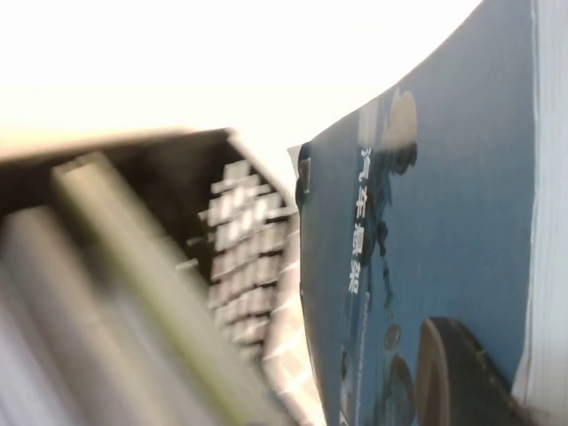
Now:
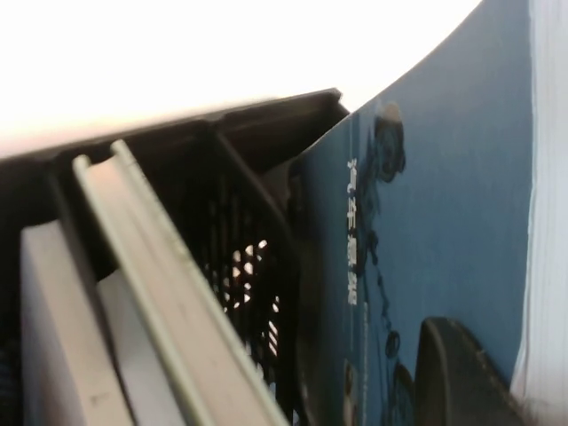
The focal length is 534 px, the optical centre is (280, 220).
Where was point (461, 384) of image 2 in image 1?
on the gripper
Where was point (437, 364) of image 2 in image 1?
on the gripper
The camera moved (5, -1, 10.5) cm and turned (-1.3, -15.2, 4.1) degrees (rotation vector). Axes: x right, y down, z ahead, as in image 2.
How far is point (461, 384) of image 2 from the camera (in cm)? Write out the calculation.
Same point in image 1: it moves with the camera, so can't triangulate
Estimated depth ≈ 8.2 cm
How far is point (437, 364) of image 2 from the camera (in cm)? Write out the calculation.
Same point in image 1: it moves with the camera, so can't triangulate
Estimated depth ≈ 9.1 cm
